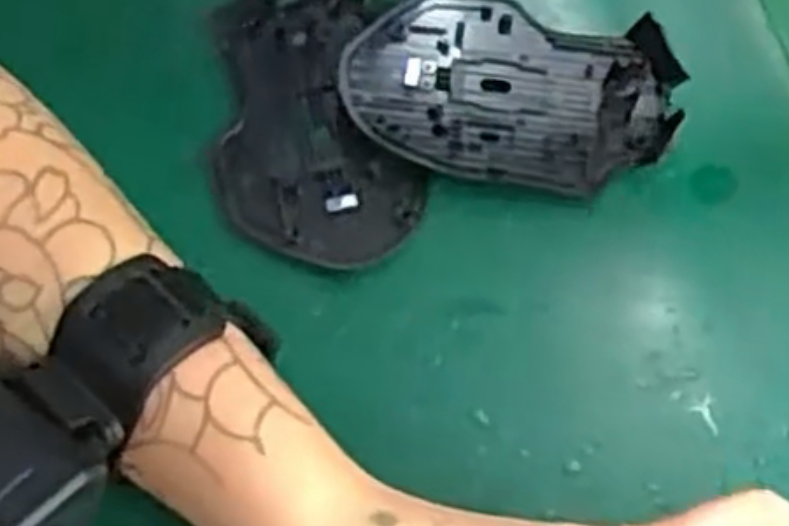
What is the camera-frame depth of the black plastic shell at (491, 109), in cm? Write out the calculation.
Edges: (338, 74), (684, 116)
True size across the line of sight ≈ 12.5 cm
Apparent size = √((684 - 338)² + (116 - 74)²) = 349 px
Focal length ≈ 1160 px
Depth = focal length · true size / apparent size = 1160 · 12.5 / 349 = 41.5 cm
